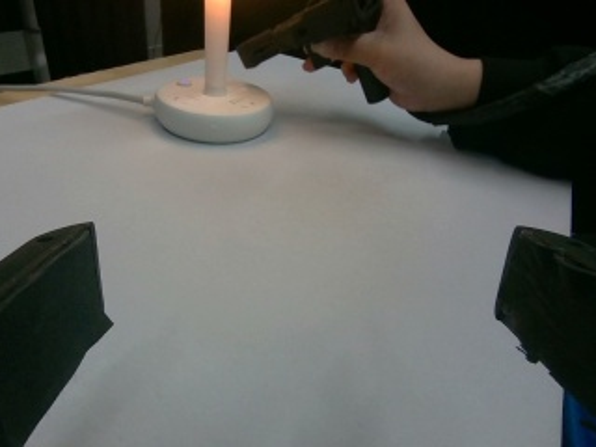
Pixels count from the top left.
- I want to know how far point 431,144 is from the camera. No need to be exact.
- 44 centimetres
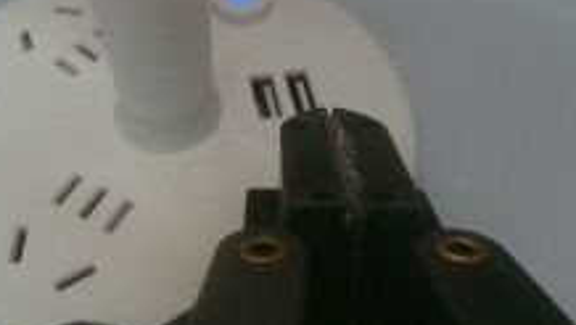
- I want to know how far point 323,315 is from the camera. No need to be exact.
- 8 centimetres
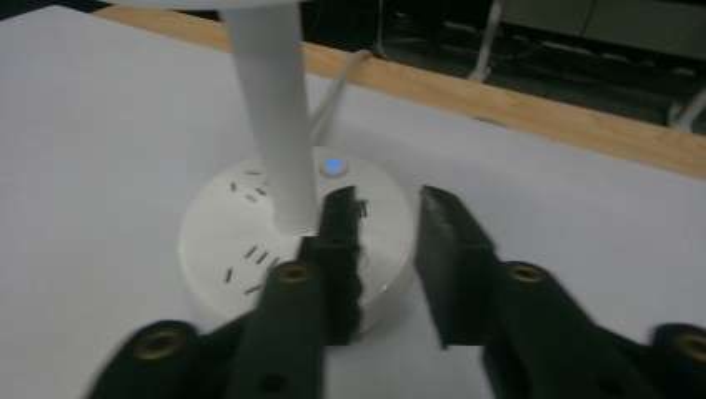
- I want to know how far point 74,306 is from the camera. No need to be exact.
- 18 centimetres
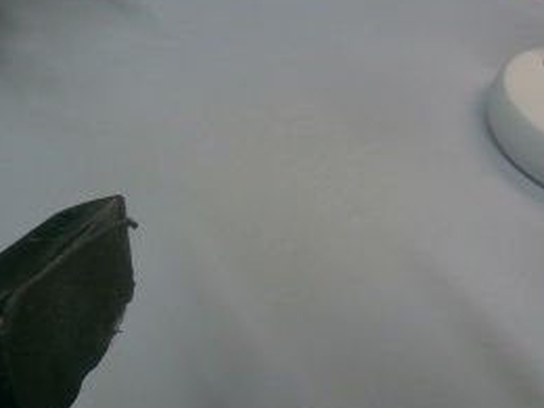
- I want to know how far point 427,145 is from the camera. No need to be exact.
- 24 centimetres
